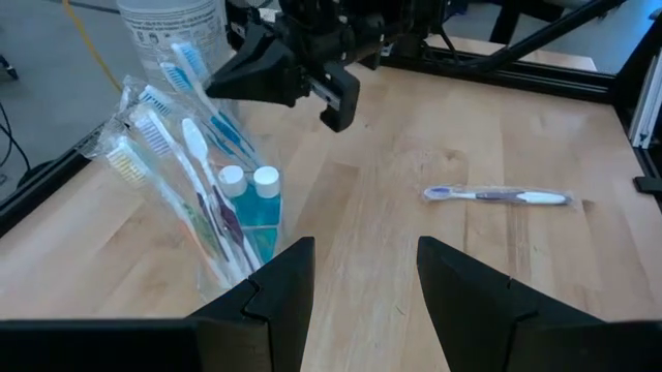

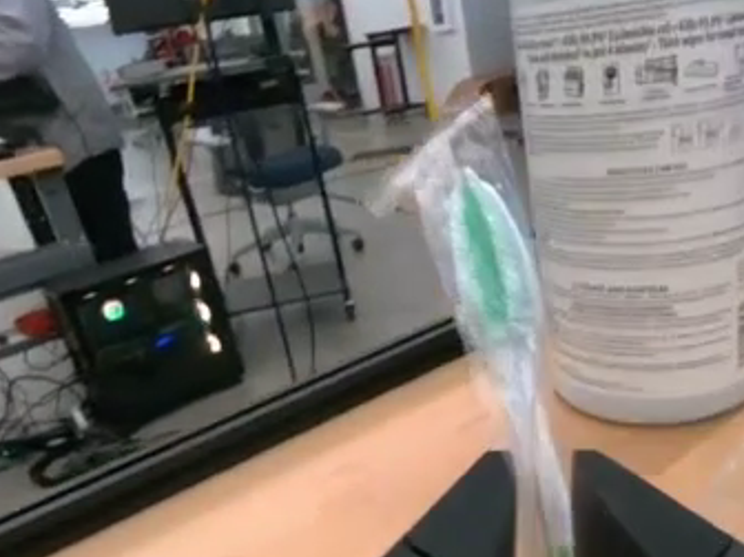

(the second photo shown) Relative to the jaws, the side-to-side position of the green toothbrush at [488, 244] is 0.7 cm left.
